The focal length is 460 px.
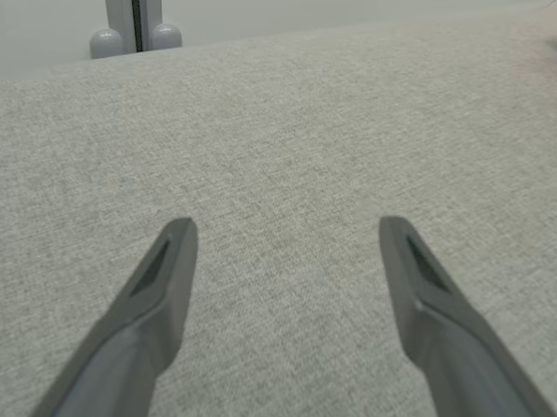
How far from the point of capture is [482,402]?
0.062m

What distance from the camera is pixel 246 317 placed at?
0.135m

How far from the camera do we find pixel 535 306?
0.148m

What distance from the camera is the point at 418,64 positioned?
0.921ft

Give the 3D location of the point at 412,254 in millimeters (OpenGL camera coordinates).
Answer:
(26, -9, -89)

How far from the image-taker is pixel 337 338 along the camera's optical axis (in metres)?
0.133

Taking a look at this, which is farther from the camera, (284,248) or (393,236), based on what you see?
(284,248)

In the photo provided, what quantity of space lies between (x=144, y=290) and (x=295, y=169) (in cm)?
11.4

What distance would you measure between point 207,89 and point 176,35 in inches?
15.99

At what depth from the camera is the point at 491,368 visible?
65 mm

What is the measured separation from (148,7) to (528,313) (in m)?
0.556

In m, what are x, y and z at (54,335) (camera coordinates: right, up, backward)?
(-0.061, -0.035, -0.128)

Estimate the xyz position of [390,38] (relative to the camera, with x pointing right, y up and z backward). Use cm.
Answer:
(8.0, 12.0, -31.5)

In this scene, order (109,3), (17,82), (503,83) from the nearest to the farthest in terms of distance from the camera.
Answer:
(17,82) < (503,83) < (109,3)

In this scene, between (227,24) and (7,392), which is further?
(227,24)

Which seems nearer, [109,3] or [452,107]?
[452,107]

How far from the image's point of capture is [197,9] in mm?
591

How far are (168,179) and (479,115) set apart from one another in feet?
0.537

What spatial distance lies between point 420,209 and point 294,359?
0.269ft

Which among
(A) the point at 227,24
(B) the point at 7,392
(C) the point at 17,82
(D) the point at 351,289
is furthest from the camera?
(A) the point at 227,24

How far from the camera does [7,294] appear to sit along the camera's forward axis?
137mm

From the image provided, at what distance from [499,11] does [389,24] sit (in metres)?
0.138

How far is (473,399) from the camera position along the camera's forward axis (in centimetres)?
6.3
